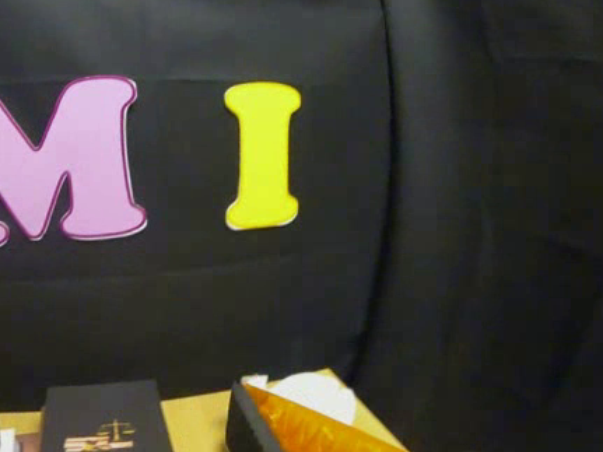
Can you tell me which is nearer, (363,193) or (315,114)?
(315,114)

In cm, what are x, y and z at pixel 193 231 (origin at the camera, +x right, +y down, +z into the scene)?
(-20.6, 1.3, 86.6)

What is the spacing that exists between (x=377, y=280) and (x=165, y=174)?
0.646 meters

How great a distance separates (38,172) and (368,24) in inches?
32.50

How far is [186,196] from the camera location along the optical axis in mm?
841

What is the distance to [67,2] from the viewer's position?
0.630m

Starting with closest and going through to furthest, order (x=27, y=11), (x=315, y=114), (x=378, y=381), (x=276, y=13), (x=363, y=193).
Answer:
(x=27, y=11) < (x=276, y=13) < (x=315, y=114) < (x=363, y=193) < (x=378, y=381)

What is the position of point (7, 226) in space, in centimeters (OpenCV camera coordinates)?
(-49.8, 0.2, 67.0)

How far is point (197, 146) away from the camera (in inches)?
32.65

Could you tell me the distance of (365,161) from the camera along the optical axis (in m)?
1.060

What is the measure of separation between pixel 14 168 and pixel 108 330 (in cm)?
40.6

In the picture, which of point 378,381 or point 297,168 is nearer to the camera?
point 297,168

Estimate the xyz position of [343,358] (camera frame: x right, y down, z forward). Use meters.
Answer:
(0.136, 0.402, 1.210)

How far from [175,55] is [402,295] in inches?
32.74

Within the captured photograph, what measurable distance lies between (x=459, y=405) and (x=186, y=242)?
32.80 inches

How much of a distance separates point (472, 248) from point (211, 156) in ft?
2.065

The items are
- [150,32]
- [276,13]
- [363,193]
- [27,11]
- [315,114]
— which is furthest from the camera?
[363,193]

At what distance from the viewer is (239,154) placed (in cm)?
88.2

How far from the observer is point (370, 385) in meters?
1.251

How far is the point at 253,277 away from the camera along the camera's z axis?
968 mm

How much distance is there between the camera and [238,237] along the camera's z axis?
923 millimetres

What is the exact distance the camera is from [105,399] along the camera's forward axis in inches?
22.66
